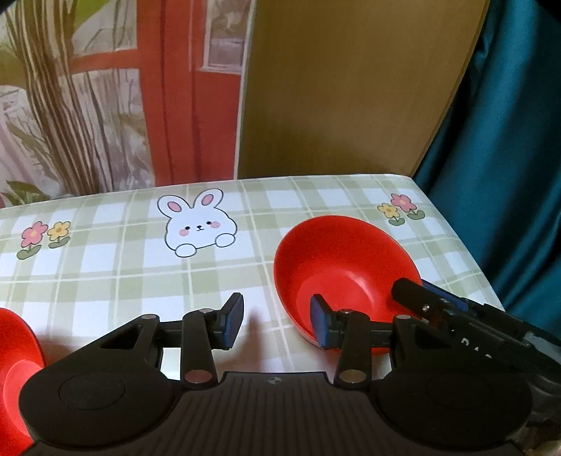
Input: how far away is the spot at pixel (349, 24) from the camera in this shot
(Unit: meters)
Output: 0.200 m
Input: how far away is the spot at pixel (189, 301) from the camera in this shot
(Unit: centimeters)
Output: 19.0 cm
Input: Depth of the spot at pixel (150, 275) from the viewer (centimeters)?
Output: 19.7 cm
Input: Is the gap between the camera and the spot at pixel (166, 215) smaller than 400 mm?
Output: yes
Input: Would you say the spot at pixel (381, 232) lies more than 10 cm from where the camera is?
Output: yes
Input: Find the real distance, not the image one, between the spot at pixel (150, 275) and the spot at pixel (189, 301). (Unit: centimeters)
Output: 4.1 cm
